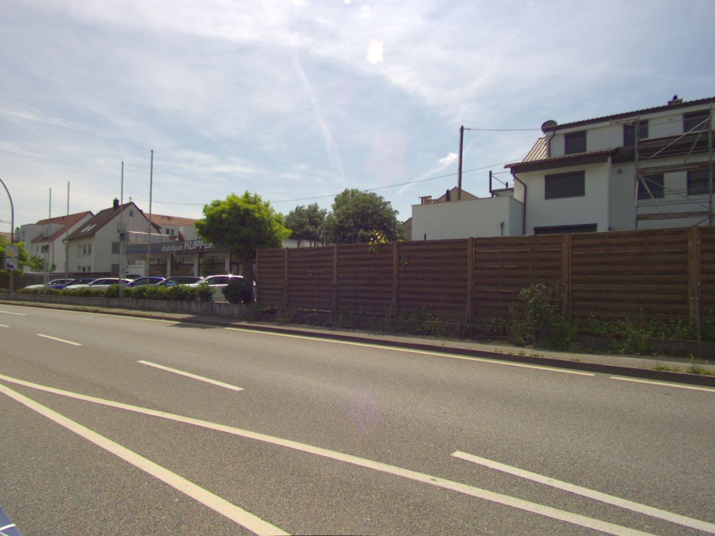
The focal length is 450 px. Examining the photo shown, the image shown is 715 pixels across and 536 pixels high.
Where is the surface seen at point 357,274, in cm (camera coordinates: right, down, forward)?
(-2, 15, 1168)

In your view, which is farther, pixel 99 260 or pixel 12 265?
pixel 99 260

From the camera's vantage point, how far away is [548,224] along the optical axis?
73.6 ft

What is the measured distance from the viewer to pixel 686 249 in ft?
25.5

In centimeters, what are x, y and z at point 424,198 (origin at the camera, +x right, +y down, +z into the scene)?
(347, -351, 2366)

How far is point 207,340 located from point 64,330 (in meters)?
5.51

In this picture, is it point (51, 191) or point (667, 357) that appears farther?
point (51, 191)

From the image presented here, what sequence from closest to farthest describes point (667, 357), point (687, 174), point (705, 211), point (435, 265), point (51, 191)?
point (667, 357), point (435, 265), point (705, 211), point (687, 174), point (51, 191)

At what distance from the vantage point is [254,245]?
50.4 feet

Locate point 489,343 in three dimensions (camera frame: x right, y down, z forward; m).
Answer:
(2.50, 1.40, 8.74)

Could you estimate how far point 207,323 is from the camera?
13.2 m

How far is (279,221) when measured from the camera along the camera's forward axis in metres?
16.5

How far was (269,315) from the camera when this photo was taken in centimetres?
1309

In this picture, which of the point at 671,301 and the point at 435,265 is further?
the point at 435,265

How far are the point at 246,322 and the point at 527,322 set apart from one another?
7966mm

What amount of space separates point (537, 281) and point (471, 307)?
141 cm

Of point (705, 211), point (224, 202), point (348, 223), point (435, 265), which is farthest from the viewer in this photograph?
point (348, 223)

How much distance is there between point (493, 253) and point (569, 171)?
48.9 ft

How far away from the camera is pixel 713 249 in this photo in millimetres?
7587

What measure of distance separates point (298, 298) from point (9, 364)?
23.2ft

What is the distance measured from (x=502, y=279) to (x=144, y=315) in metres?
12.9

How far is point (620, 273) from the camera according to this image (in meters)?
8.25

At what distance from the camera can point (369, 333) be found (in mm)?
10165
